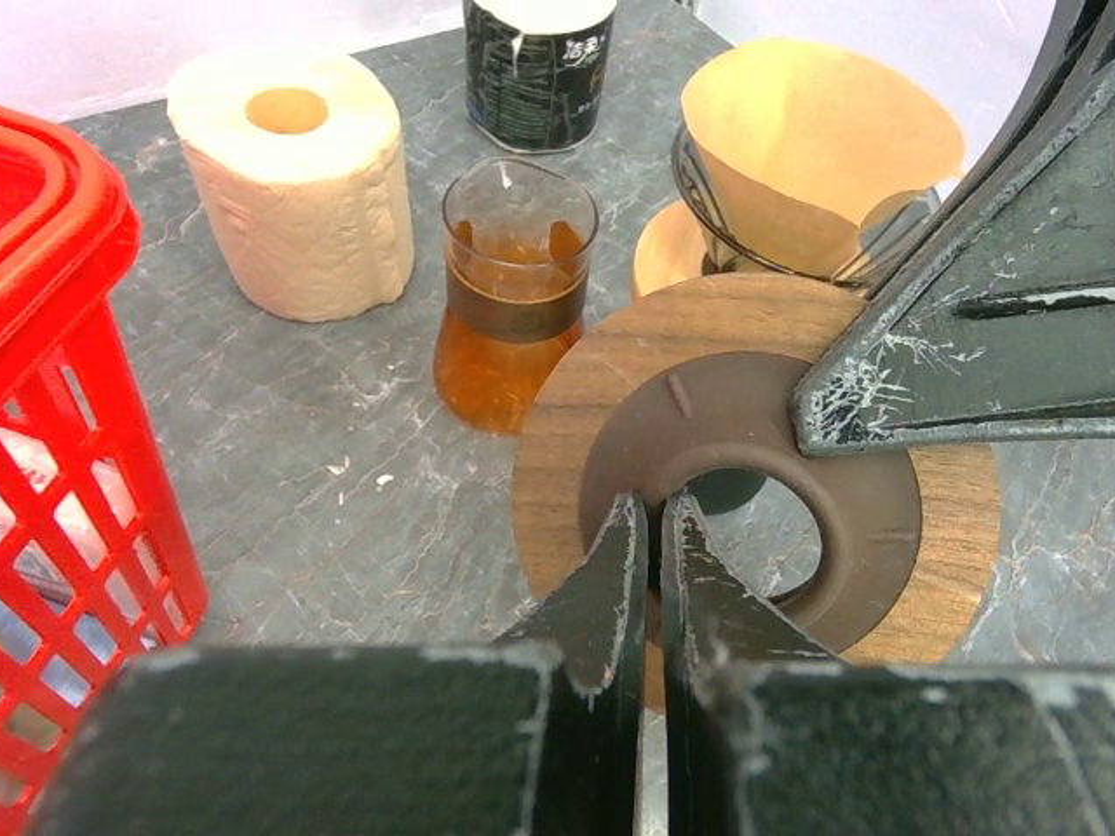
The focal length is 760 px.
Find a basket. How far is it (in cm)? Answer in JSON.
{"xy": [58, 570], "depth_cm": 21.6}
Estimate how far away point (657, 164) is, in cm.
59.3
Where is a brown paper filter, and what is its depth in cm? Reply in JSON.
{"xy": [823, 138], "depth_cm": 31.1}
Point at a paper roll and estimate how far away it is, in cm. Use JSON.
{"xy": [284, 117], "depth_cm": 39.7}
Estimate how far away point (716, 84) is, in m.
0.276
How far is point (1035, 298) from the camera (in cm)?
12.9
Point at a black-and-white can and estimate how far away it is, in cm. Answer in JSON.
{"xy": [535, 42], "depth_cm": 49.2}
